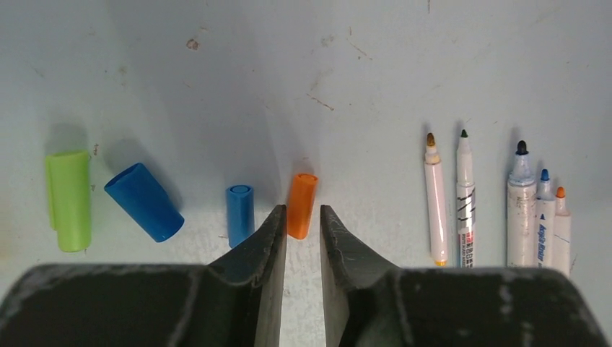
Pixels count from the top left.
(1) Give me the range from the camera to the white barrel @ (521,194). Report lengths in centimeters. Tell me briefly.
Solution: From where the picture was taken, the white barrel @ (521,194) is about 18.7 centimetres away.
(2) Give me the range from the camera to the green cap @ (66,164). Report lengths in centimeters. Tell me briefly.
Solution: From where the picture was taken, the green cap @ (66,164) is about 11.2 centimetres away.
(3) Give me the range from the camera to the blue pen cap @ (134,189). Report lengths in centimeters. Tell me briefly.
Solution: From where the picture was taken, the blue pen cap @ (134,189) is about 12.1 centimetres away.
